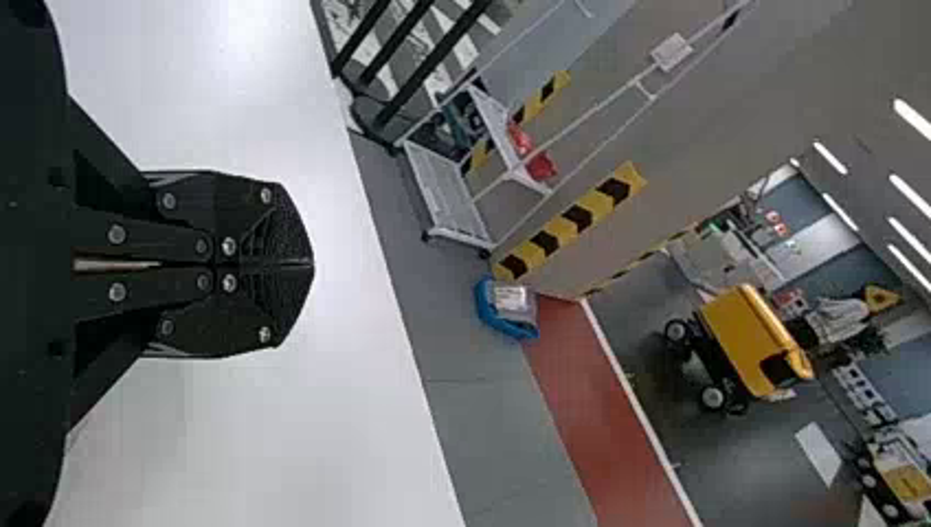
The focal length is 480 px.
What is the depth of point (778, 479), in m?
3.72
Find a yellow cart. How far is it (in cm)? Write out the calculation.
Position in the image: (734, 334)
Edge pixels: (712, 302), (761, 395)
Size in pixels = sqrt((761 - 712)^2 + (395 - 302)^2) = 105 px
True size: about 70.6 cm
Depth = focal length * true size / size in pixels = 480 * 70.6 / 105 = 322.7 cm
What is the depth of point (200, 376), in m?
0.23
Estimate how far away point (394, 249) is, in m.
1.90
